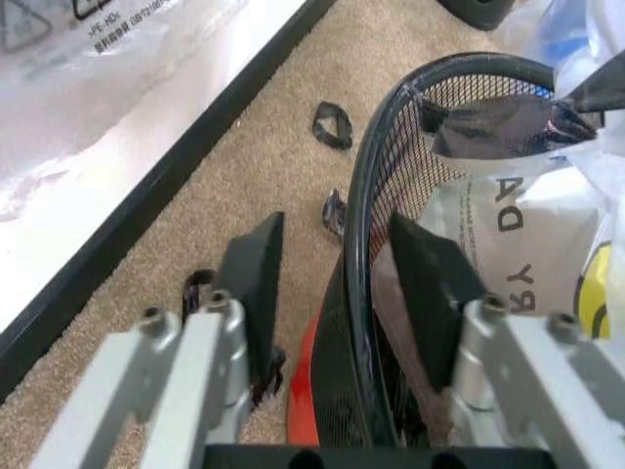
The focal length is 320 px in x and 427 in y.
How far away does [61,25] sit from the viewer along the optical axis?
126 mm

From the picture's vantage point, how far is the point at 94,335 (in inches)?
11.94

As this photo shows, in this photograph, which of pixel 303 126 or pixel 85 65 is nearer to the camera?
pixel 85 65

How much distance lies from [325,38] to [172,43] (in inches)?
16.80

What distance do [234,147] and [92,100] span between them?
27.6 cm

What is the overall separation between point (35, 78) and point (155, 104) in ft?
0.530

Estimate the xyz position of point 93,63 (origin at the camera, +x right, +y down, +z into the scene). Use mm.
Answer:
(-98, -58, 141)

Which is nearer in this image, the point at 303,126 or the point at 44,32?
the point at 44,32

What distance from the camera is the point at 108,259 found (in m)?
0.312

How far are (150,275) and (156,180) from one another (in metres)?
0.076

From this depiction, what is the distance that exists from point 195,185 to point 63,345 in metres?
0.180

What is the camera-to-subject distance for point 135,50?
6.05 inches

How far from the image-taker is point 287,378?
0.353 metres

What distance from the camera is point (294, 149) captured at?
0.450 m

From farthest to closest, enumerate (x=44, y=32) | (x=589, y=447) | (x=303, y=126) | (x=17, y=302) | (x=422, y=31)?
(x=422, y=31) > (x=303, y=126) > (x=17, y=302) > (x=44, y=32) > (x=589, y=447)

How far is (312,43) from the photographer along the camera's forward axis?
0.532 metres

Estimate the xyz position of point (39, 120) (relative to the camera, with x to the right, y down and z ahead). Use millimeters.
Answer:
(-118, -37, 135)

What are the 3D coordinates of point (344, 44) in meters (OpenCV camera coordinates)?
(0.059, -0.252, 0.555)

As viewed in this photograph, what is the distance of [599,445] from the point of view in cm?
5.7

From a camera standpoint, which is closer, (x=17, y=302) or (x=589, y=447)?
(x=589, y=447)

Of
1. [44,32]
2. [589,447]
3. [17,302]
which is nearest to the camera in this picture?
[589,447]

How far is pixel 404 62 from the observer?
0.582m

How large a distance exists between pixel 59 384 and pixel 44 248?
10.4 cm
